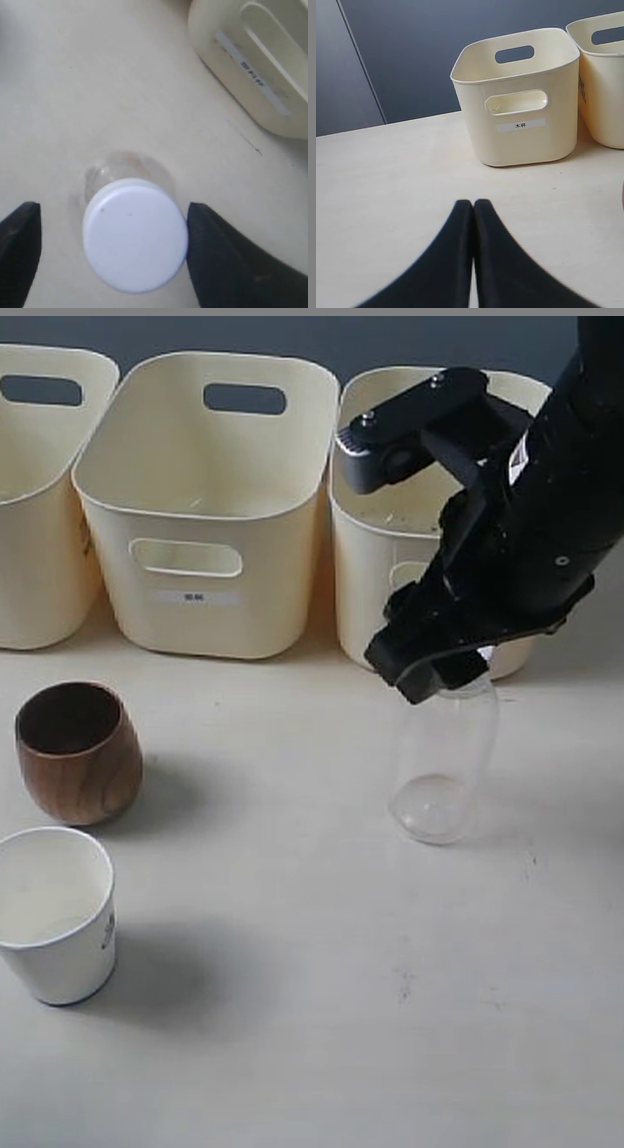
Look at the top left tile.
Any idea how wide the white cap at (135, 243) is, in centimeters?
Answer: Approximately 3.8 cm
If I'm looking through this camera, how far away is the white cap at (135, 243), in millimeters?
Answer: Approximately 114 mm
